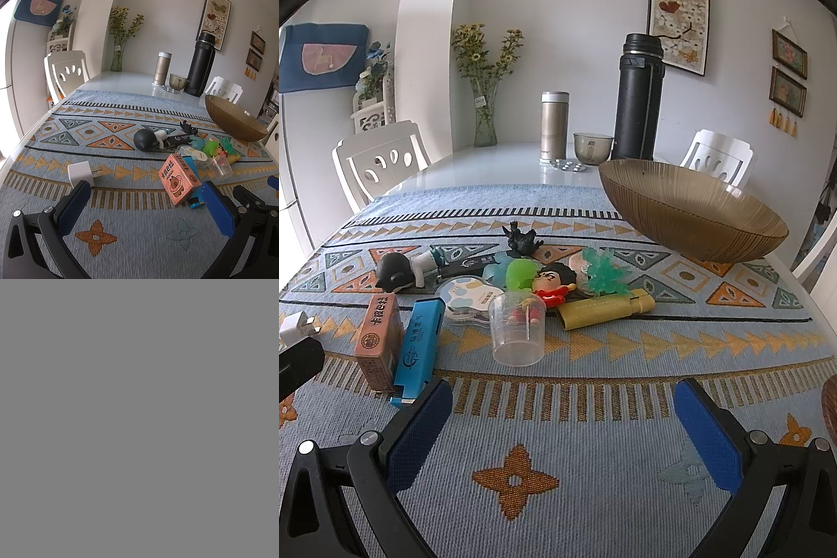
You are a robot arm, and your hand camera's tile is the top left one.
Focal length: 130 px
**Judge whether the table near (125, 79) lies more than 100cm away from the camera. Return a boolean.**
False

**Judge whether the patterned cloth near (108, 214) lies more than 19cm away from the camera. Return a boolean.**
False

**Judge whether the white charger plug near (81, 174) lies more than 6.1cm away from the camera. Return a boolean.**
True

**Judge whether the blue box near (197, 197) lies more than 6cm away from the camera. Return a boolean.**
True

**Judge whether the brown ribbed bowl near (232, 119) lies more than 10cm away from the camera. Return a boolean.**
True

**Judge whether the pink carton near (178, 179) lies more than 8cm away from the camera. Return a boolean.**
True

